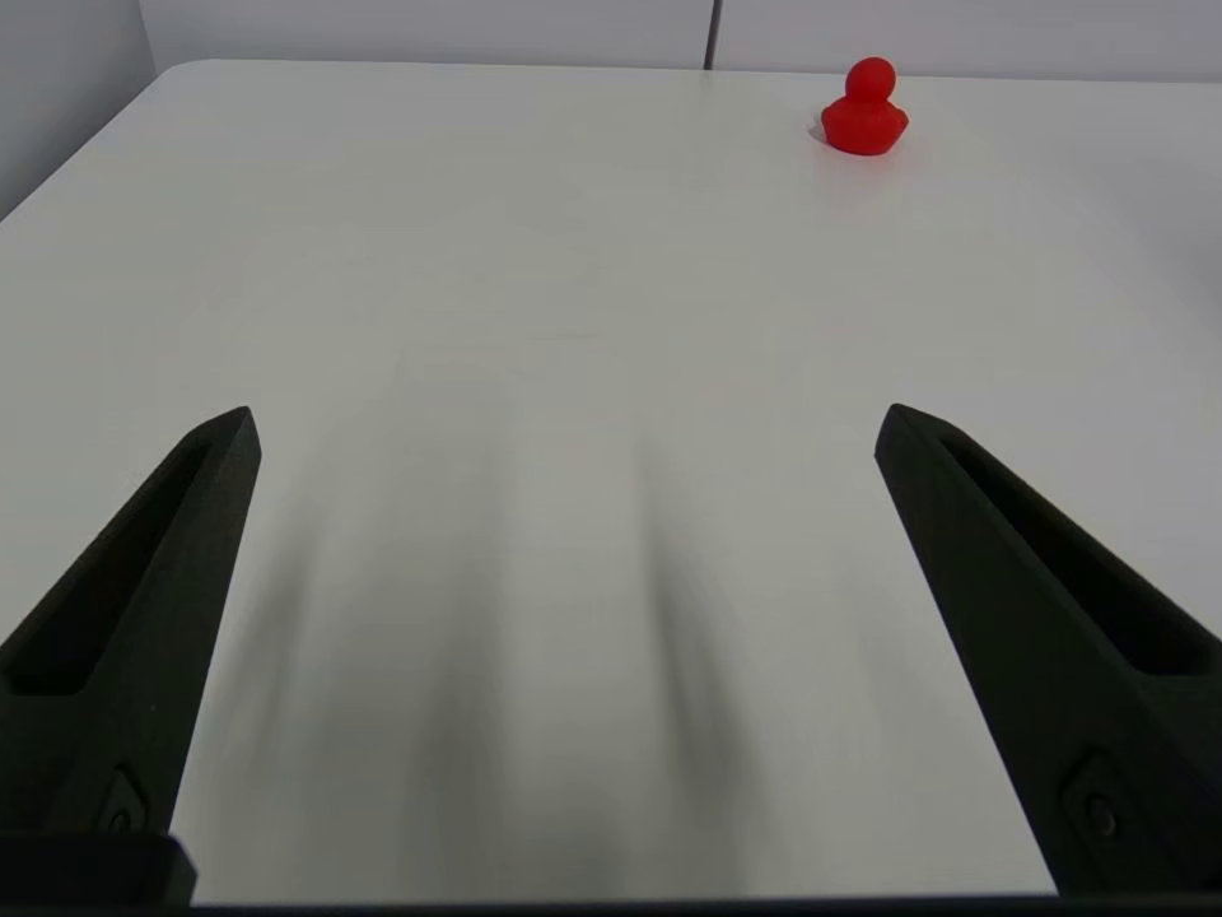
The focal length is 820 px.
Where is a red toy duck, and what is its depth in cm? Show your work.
Position in the image: (864, 122)
Edges: (845, 93), (902, 131)
Size in the image = √((902 - 845)² + (131 - 93)²) = 69 px
Actual size ≈ 3.9 cm
Depth = focal length · actual size / size in the image = 820 · 3.9 / 69 = 46.3 cm
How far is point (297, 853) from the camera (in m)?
0.18
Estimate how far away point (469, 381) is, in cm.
30.2
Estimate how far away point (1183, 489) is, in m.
0.26
